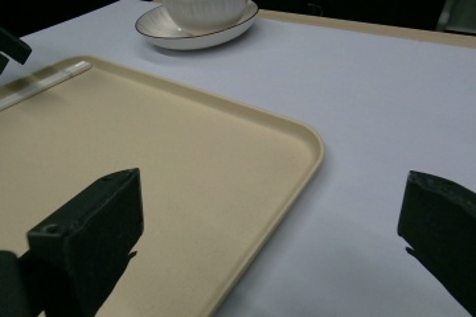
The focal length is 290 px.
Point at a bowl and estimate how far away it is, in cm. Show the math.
Pixel: (200, 16)
Edges: (169, 17), (241, 17)
Apparent span = 241 − 169 = 72 px
True span ≈ 10.0 cm
Depth = focal length × true span / apparent span = 290 × 10.0 / 72 = 40.3 cm
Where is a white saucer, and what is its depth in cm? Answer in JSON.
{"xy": [155, 25], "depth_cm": 42.9}
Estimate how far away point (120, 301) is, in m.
0.165
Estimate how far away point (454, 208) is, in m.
0.070
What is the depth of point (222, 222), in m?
0.194
